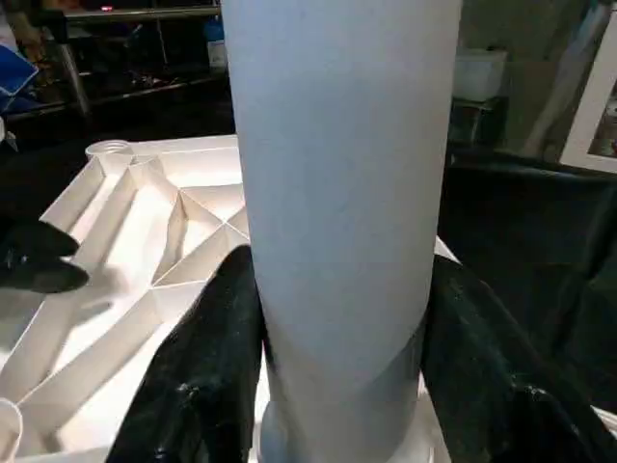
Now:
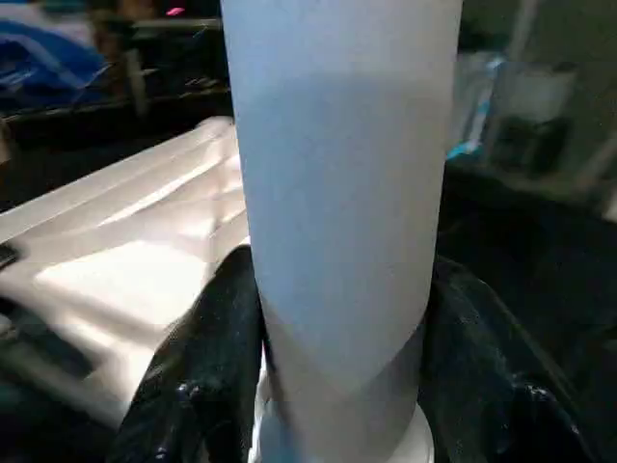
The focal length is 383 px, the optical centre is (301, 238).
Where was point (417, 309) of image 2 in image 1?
on the gripper
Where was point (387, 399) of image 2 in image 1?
on the gripper
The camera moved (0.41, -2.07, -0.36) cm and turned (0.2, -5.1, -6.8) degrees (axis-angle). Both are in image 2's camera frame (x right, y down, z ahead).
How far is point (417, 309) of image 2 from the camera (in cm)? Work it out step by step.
Match in image 1: it moves with the camera, so can't triangulate
Depth by eye ≈ 6.9 cm
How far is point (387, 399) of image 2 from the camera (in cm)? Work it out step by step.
Match in image 1: it moves with the camera, so can't triangulate
Depth by eye ≈ 7.4 cm
